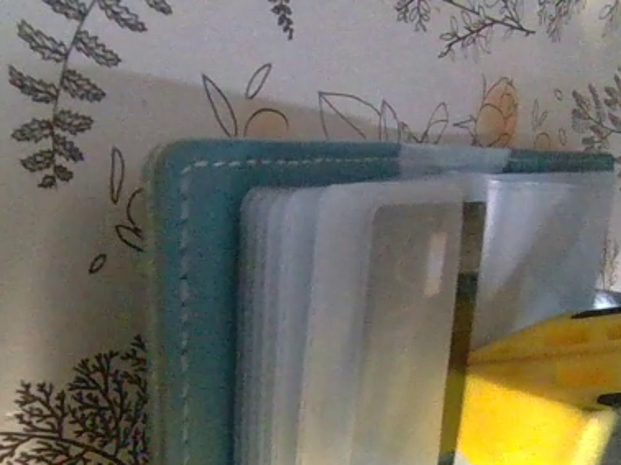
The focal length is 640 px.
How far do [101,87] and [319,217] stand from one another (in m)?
0.032

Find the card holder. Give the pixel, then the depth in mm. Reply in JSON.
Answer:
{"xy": [174, 385], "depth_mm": 78}

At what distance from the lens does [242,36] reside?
96 millimetres

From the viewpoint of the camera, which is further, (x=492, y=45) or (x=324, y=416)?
(x=492, y=45)

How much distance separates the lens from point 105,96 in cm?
8.1

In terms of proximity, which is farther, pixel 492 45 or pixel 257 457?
pixel 492 45

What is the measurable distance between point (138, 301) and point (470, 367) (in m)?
0.080

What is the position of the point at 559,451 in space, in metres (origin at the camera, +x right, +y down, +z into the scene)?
(0.046, 0.041, 0.119)

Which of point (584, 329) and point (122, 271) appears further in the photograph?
point (584, 329)

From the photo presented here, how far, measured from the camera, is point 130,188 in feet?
0.280

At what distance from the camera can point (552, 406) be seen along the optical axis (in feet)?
0.394

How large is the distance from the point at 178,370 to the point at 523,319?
0.106 m

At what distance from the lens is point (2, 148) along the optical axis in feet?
0.237

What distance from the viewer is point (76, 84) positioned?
78 mm

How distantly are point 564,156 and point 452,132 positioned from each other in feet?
0.128

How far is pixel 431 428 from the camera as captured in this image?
124 mm

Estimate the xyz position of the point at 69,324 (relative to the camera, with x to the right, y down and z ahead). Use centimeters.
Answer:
(-3.2, 1.2, 8.1)

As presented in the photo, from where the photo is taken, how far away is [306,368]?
8.3cm
